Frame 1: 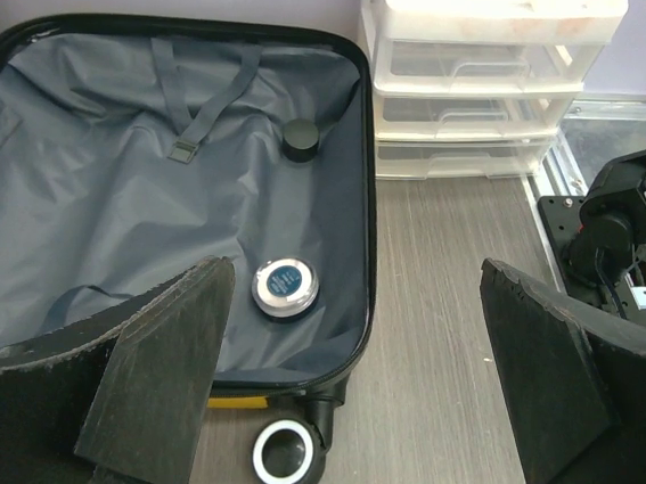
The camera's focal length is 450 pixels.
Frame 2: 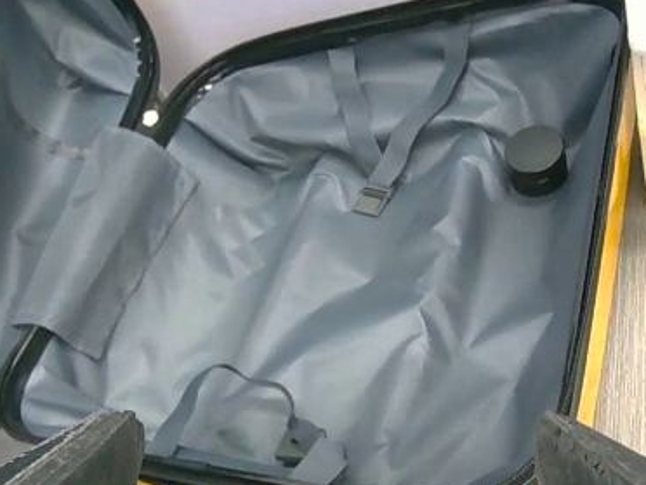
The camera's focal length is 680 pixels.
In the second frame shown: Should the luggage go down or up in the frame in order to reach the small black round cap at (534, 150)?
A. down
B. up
B
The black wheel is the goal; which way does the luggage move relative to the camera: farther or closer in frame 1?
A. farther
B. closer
B
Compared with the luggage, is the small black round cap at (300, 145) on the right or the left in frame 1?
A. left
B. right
B
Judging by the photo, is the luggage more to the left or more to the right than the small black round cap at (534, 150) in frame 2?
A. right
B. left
B
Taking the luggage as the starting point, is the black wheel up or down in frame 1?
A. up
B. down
B
